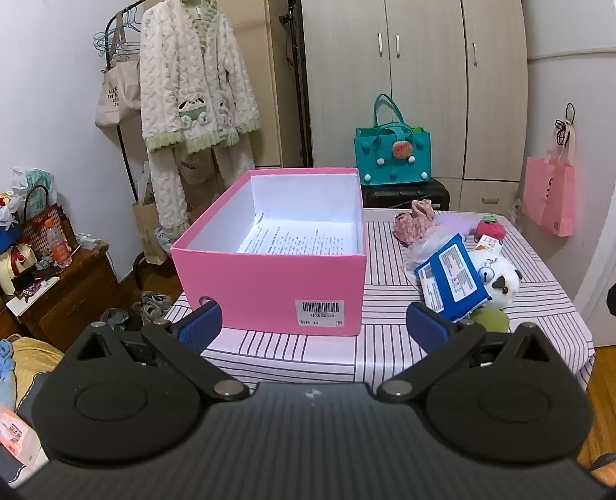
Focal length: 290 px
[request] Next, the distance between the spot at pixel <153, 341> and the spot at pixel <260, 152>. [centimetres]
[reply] 138.3 centimetres
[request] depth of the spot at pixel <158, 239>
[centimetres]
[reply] Around 122.3 centimetres.
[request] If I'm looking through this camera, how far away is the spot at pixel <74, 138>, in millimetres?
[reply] The spot at pixel <74, 138> sits about 933 millimetres away.
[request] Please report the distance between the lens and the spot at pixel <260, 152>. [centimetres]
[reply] It's about 136.8 centimetres away.
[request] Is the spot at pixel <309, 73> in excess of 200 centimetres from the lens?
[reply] Nope
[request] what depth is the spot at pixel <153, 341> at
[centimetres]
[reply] That's 7.6 centimetres.
